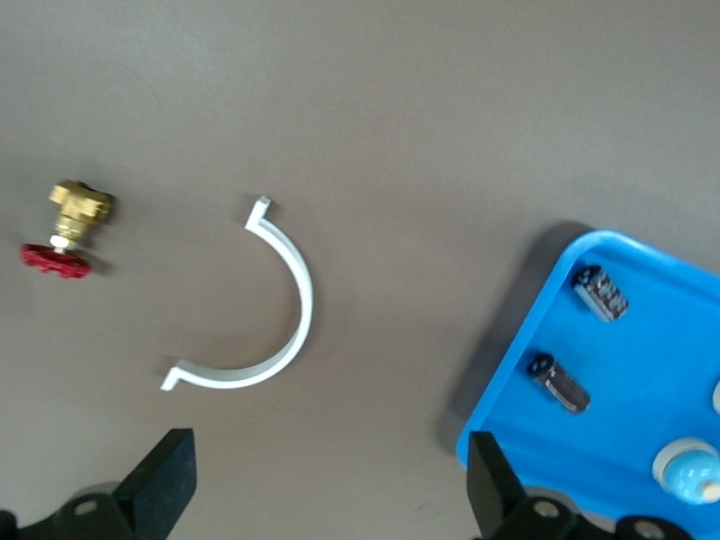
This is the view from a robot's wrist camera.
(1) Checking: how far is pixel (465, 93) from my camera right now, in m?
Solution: 0.38 m
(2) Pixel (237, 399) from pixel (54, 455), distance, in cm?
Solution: 20 cm
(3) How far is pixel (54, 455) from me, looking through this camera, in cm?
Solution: 47 cm
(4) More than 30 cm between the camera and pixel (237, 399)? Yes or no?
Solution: yes
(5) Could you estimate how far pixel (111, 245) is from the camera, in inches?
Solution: 16 in
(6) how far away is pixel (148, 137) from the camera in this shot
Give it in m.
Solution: 0.38 m
